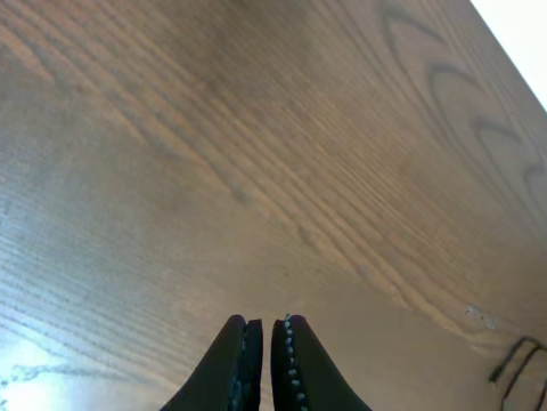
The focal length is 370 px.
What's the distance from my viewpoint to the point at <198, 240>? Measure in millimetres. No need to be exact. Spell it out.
three hundred twenty-nine millimetres

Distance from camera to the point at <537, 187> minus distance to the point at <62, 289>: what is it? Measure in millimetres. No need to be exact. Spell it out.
two hundred seventy-five millimetres

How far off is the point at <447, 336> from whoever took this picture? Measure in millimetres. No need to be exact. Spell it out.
five hundred nine millimetres

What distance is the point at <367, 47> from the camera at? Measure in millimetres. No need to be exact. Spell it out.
three hundred eighty-three millimetres

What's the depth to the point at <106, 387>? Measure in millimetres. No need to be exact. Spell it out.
three hundred ten millimetres

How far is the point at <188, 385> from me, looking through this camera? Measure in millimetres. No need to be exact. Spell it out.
sixty-one millimetres

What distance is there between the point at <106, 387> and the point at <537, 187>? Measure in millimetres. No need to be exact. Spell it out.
six hundred twenty millimetres

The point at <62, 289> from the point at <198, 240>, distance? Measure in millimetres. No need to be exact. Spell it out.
one hundred thirteen millimetres

